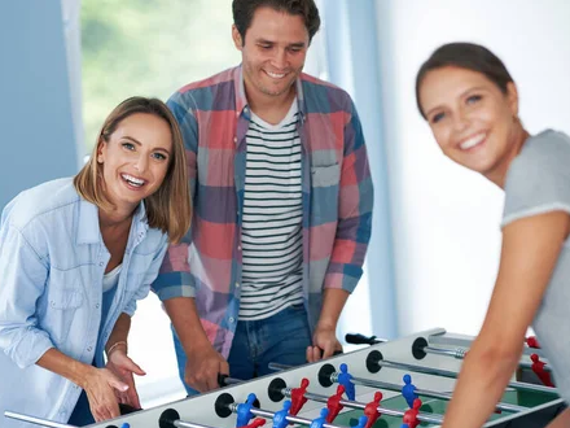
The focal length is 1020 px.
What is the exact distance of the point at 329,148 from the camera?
297 centimetres

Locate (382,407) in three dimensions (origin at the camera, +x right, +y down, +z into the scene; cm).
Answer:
(21, 43, 222)

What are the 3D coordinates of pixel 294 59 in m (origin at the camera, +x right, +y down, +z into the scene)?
(0.03, -0.42, 2.74)

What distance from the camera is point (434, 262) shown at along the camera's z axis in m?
4.67

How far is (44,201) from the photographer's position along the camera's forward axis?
7.80 ft

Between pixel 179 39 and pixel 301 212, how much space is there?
1.81 meters

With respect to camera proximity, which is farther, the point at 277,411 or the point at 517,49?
the point at 517,49

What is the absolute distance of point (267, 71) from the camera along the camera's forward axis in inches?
108

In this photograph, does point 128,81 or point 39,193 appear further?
point 128,81

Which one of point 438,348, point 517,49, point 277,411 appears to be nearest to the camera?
point 277,411

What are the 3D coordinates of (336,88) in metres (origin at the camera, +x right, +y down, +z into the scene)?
(0.15, -0.38, 3.06)

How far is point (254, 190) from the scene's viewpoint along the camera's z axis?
289 cm

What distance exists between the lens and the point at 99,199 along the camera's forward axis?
2.43m

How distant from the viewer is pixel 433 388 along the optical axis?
263 cm

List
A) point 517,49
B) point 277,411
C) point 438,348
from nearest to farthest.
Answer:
point 277,411 → point 438,348 → point 517,49

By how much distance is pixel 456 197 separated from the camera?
4532 millimetres

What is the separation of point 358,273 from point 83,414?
3.10 feet

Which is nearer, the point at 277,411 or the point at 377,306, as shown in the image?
the point at 277,411

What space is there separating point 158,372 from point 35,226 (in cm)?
227

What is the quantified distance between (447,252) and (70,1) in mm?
1978

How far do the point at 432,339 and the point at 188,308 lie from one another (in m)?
0.68

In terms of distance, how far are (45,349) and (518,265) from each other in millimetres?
1288

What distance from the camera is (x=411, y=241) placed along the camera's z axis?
15.7 feet
